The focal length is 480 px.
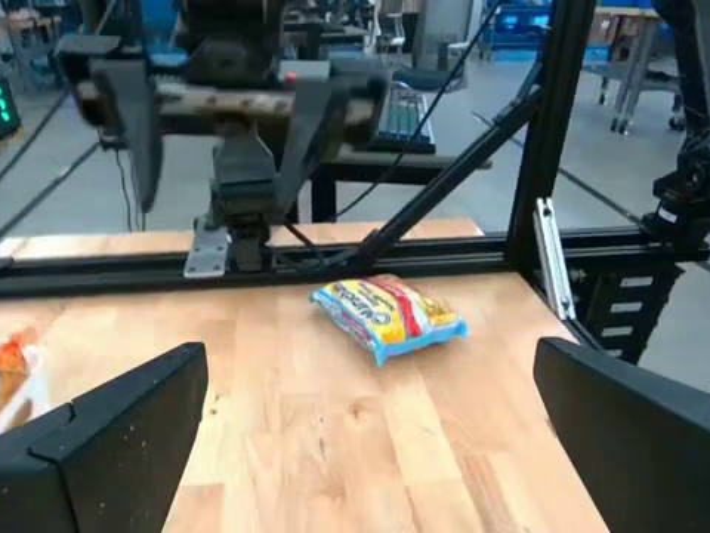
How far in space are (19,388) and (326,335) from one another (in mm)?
290

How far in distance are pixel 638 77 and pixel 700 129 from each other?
438.1 cm

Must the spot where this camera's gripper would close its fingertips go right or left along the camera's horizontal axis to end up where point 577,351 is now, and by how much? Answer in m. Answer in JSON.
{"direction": "right", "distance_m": 0.042}

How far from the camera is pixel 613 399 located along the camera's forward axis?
8.4 centimetres

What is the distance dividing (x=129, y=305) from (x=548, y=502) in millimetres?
479

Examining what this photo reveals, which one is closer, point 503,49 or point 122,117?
point 122,117

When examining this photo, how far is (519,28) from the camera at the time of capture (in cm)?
466.1

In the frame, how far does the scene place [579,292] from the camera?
69.1 centimetres

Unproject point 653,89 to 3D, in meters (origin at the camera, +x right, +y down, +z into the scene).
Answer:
(2.789, -1.659, 4.666)

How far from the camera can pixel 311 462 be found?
0.385 m

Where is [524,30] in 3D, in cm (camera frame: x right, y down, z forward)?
(160.7, -225.0, 467.4)

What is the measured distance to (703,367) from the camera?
1.785 meters

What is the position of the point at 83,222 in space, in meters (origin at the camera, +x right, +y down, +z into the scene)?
(-1.548, -0.249, 2.624)

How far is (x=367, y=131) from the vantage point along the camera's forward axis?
302 millimetres

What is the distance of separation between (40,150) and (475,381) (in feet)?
14.130

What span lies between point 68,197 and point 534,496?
3.293 metres

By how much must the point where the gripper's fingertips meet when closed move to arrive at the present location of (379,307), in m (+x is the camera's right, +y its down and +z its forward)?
(0.022, 0.022, 0.392)

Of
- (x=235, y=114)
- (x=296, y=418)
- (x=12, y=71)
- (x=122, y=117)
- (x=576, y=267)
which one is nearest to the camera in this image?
(x=122, y=117)

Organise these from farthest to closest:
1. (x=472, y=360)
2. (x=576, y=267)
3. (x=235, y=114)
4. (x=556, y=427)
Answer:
1. (x=576, y=267)
2. (x=472, y=360)
3. (x=235, y=114)
4. (x=556, y=427)

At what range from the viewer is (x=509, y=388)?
1.536ft

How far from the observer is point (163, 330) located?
52.4 centimetres

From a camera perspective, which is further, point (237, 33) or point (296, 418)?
point (296, 418)

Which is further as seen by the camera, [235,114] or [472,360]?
[472,360]

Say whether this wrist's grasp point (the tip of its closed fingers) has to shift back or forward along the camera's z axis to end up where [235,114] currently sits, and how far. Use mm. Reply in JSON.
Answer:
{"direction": "forward", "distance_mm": 170}

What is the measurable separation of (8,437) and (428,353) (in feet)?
1.542

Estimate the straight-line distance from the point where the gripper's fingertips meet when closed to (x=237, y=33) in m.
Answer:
0.224

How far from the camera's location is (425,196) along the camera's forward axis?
59.1 cm
